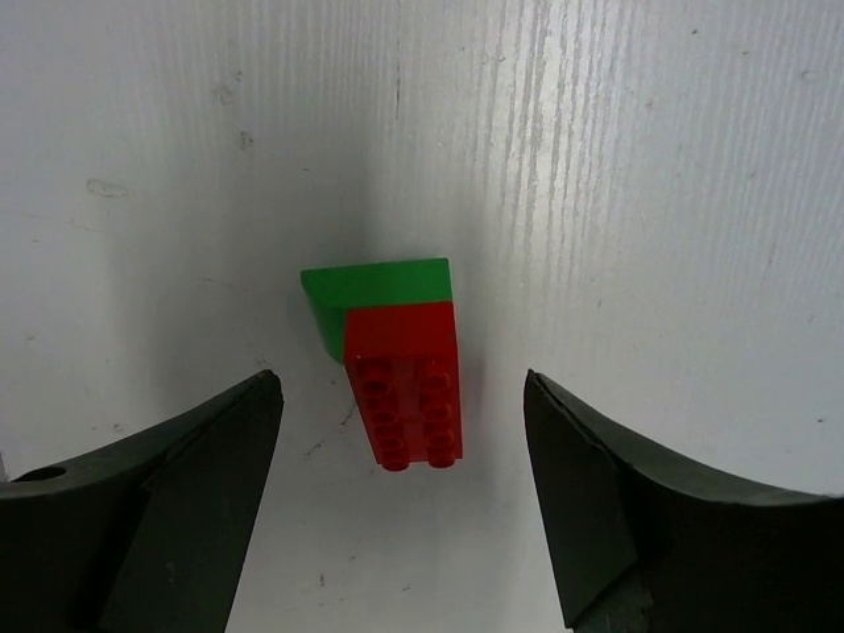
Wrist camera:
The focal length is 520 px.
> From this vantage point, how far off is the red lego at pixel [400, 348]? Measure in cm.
14.3 cm.
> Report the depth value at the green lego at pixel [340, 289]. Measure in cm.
16.1 cm.
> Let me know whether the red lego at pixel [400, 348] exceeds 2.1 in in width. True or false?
False.
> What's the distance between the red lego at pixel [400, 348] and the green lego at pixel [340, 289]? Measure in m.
0.032 m.
